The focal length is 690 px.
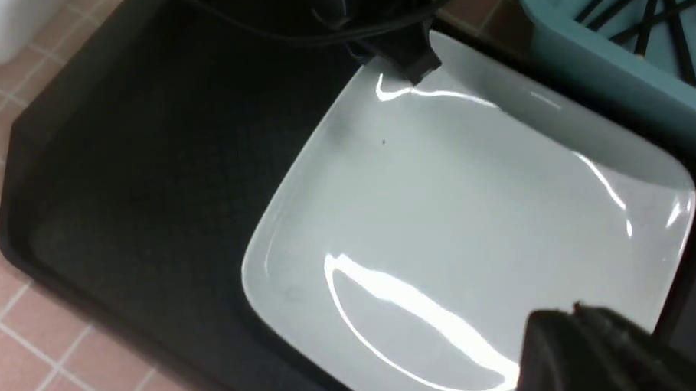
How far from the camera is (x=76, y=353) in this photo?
415 millimetres

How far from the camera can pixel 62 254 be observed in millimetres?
431

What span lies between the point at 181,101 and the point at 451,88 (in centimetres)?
19.0

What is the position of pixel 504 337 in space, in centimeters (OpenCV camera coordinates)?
(9.8, 8.9, 44.4)

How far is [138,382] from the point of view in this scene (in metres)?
0.414

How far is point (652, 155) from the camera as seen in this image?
477 millimetres

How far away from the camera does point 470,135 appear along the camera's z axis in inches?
19.12

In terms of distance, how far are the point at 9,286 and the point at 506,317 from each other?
1.021 ft

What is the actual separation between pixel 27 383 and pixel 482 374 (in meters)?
0.273

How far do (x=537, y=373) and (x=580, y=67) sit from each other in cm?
38.7

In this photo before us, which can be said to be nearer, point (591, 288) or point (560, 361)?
point (560, 361)

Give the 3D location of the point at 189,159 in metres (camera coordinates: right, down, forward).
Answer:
(-0.106, -0.024, 0.460)

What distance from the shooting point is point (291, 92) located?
483mm

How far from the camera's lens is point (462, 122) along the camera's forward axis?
0.488m

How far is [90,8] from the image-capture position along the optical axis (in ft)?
1.605

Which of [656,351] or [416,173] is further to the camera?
[416,173]

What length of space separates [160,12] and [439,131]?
0.209 m

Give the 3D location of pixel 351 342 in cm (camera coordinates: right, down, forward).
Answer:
(0.2, 9.1, 43.1)

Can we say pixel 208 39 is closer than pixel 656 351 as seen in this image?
No

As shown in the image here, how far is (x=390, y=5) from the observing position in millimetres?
412

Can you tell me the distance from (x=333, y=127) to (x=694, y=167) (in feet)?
0.808
